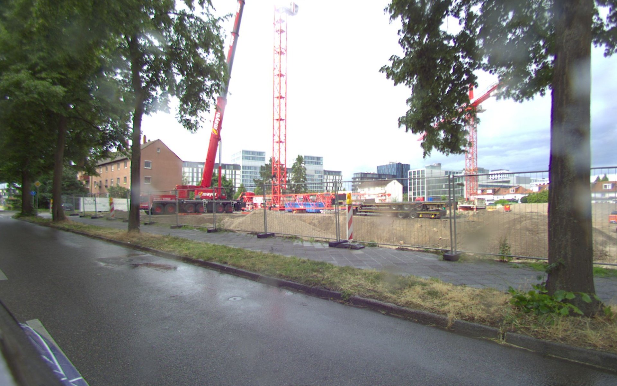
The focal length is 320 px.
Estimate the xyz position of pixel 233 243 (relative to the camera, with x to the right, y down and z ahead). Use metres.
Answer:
(-2.35, 1.66, 10.65)

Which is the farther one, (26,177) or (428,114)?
(26,177)

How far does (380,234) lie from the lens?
112 ft

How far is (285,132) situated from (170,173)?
23861mm

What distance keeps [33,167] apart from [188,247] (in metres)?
27.0

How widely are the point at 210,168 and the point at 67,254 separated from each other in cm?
3934

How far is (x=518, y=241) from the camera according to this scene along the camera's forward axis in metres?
24.8

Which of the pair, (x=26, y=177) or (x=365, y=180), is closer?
(x=365, y=180)

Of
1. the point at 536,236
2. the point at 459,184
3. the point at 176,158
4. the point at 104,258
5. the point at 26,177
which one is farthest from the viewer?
the point at 176,158

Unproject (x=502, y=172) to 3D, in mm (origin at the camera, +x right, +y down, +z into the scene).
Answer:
(4317, -400, 6955)

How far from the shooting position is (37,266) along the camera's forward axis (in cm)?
741

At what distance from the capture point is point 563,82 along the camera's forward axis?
148 inches

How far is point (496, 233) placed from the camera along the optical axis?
2663 centimetres

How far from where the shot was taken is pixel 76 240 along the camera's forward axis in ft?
42.5

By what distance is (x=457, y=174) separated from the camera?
7.63m

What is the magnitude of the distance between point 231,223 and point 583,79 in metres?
33.3

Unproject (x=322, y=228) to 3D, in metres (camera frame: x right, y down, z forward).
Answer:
(2.28, 4.24, 38.69)

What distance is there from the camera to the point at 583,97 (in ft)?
12.1

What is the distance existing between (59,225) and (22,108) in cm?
674

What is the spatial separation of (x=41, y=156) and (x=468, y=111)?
34.0 m

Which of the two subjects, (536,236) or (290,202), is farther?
(290,202)

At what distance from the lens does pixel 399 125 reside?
19.9 ft

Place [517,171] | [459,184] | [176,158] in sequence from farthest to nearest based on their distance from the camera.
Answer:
[176,158], [459,184], [517,171]
